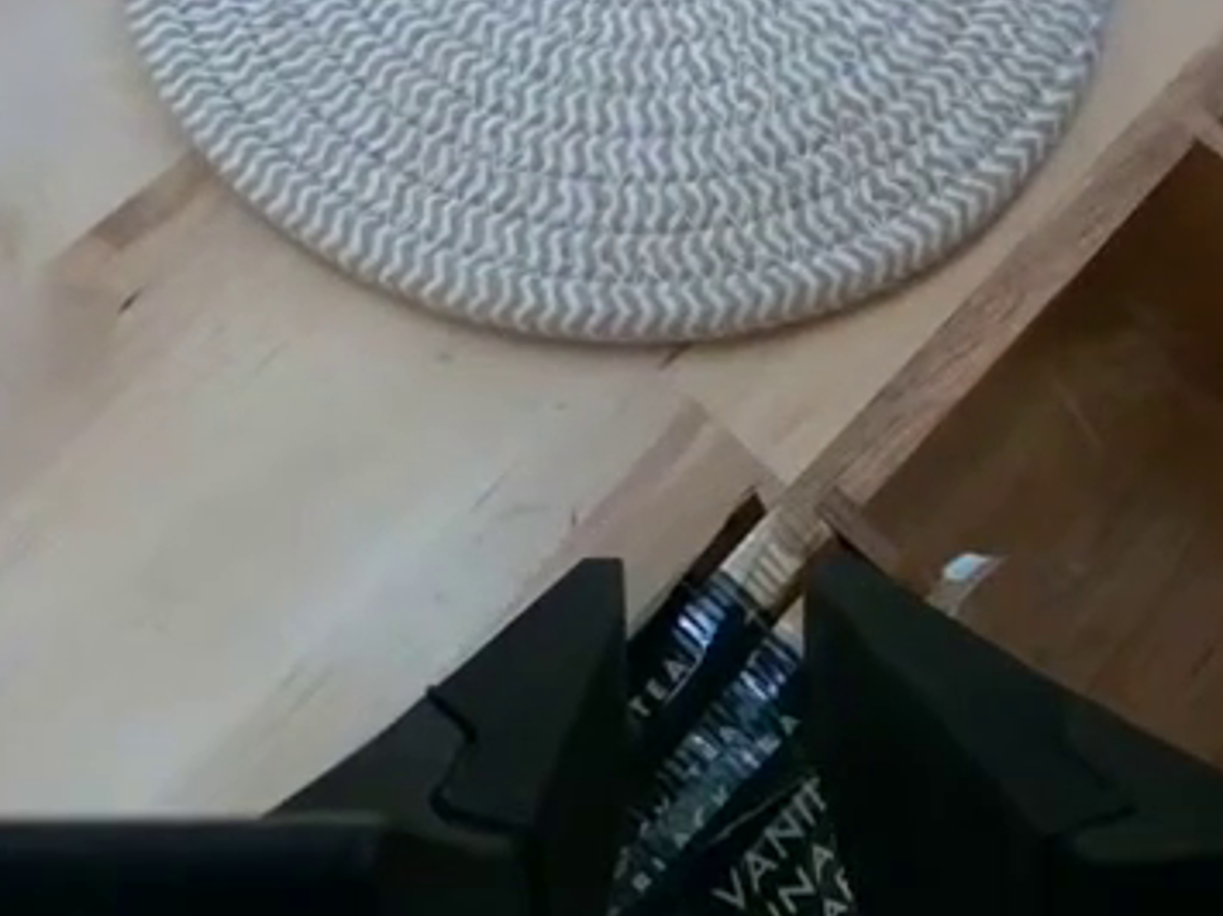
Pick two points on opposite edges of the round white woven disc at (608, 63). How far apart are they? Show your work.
Real span ≈ 17.2 cm
Endpoints: (149, 63), (1090, 63)
Apparent span = 1090 - 149 = 941 px
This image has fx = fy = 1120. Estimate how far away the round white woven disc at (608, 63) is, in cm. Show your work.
Depth = focal length * real span / apparent span = 1120 * 17.2 / 941 = 20.5 cm
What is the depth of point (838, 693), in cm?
9.1
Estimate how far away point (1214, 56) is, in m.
0.16
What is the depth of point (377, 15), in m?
0.21
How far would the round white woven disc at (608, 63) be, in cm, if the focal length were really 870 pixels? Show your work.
Depth = focal length * real span / apparent span = 870 * 17.2 / 941 = 15.9 cm
